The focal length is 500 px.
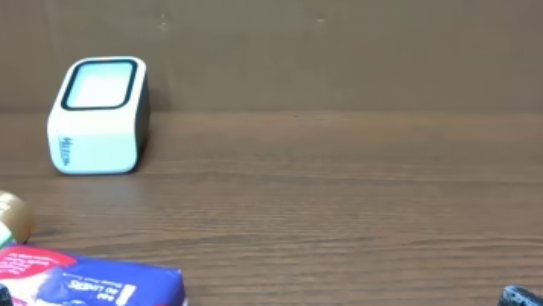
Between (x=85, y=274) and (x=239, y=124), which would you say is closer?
(x=85, y=274)

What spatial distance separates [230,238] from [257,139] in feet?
0.601

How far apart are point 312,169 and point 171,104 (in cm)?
24.3

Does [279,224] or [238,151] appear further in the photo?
[238,151]

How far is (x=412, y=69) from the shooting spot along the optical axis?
611mm

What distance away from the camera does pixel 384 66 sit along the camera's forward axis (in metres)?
0.611

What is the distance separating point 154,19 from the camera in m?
0.598

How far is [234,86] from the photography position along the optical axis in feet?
2.083

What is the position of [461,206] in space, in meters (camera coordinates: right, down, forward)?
(0.166, 0.046, 0.442)

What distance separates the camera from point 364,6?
57.8cm

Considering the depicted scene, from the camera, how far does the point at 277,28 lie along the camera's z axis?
596 millimetres

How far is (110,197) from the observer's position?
469mm

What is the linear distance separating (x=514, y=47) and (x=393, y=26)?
0.147m

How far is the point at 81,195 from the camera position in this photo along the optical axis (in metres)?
0.470

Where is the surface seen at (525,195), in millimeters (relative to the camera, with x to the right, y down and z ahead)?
(228, 38, 454)

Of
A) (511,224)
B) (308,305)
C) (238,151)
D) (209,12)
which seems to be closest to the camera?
(308,305)

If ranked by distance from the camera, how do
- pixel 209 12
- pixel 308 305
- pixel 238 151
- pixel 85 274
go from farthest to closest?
pixel 209 12
pixel 238 151
pixel 308 305
pixel 85 274

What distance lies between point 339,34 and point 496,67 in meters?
0.195

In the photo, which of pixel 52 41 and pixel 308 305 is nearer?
pixel 308 305

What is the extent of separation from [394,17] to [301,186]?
247 mm

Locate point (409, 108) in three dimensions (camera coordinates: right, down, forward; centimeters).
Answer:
(17.6, -5.7, 63.6)

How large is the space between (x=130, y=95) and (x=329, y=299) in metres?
0.295

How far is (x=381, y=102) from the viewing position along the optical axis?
24.97 inches
